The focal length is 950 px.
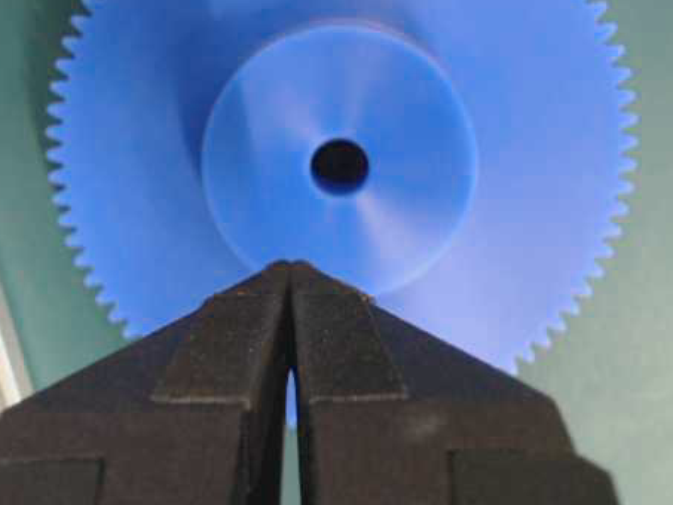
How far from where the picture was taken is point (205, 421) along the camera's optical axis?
97 mm

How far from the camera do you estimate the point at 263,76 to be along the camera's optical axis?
19.7 cm

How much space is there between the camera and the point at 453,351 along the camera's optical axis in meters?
0.11

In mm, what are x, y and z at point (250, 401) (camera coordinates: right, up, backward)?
(-9, -16, -102)

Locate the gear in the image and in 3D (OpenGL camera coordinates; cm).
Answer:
(348, 128), at (0.3, 2.6, -19.9)

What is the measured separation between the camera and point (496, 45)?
203mm

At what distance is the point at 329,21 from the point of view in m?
0.20

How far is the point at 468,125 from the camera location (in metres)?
0.20

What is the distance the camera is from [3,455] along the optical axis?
88mm

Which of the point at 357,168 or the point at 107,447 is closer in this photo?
the point at 107,447

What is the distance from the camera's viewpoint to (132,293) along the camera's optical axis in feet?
0.71

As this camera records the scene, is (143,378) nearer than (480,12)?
Yes

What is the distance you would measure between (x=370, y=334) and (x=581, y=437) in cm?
14.1

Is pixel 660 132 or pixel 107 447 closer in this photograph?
pixel 107 447

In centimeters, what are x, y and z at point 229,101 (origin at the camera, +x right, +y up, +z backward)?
(-2.2, 3.2, -19.8)

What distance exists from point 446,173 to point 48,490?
13.2 cm

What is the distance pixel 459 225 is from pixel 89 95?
0.09m

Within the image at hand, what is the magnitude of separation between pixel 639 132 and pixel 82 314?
0.14 metres
